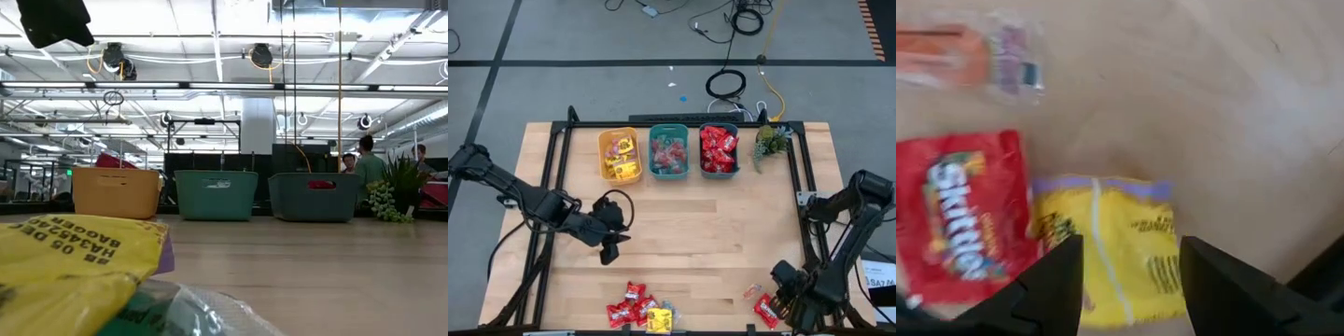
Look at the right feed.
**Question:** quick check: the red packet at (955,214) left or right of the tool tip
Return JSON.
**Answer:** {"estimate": "left"}

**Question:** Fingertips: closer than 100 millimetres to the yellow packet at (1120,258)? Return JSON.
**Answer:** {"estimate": true}

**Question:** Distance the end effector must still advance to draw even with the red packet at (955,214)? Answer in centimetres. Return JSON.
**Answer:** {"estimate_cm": 4.4}

